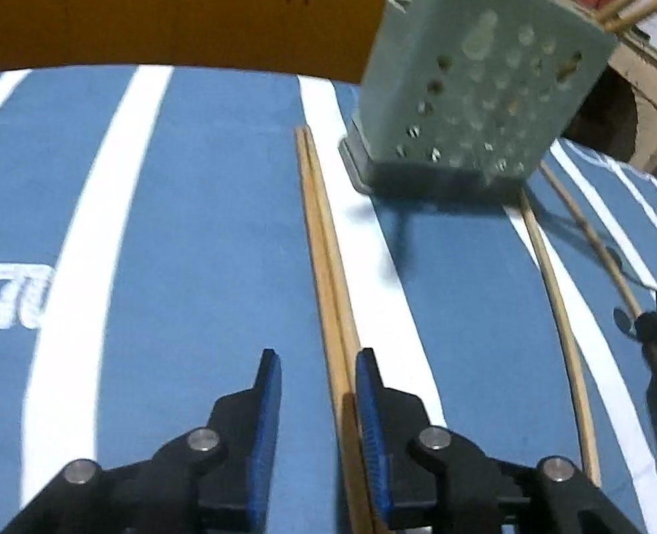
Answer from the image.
Which of the spot at column 234, row 157 and the pale green perforated utensil holder near column 474, row 81 is at the front, depth-wise? Use a full sentence.
Of the two, the spot at column 234, row 157 and the pale green perforated utensil holder near column 474, row 81, the one nearest the camera is the pale green perforated utensil holder near column 474, row 81.

In terms of depth, which comes first from the camera: the spot at column 181, row 221 or the spot at column 352, row 30? Use a full sentence.
Of the spot at column 181, row 221 and the spot at column 352, row 30, nearest the camera position is the spot at column 181, row 221.

Tell me which of the spot at column 442, row 192 and the spot at column 431, row 317 sits nearer to the lens. Use a full sentence.
Between the spot at column 442, row 192 and the spot at column 431, row 317, the one closer to the camera is the spot at column 431, row 317.

What depth would a depth sensor at the camera report for the spot at column 380, row 281? Use a full sentence.
By my estimate, the spot at column 380, row 281 is 19.5 centimetres from the camera.

does the camera sit more than 10 centimetres from the spot at column 20, row 184
yes

Compute the norm of the vector from the pale green perforated utensil holder near column 474, row 81 to the spot at column 181, row 221. Use a full sentence.
The estimated distance from the spot at column 181, row 221 to the pale green perforated utensil holder near column 474, row 81 is 16.4 centimetres.

